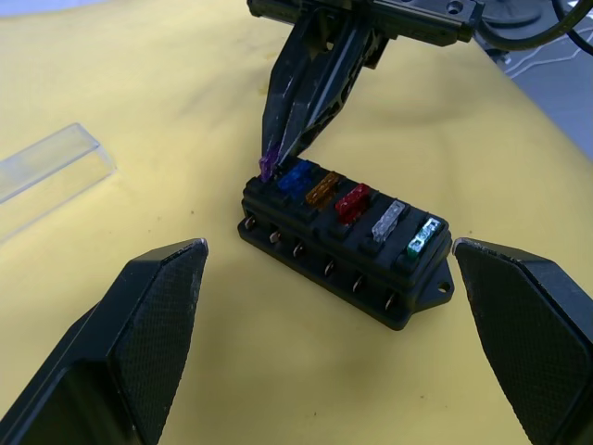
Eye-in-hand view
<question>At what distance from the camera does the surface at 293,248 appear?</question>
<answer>17.3 cm.</answer>
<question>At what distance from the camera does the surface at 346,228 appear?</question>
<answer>15.3 cm.</answer>
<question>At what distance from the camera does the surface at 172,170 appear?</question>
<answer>21.4 cm.</answer>
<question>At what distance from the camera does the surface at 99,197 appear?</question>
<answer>20.4 cm.</answer>
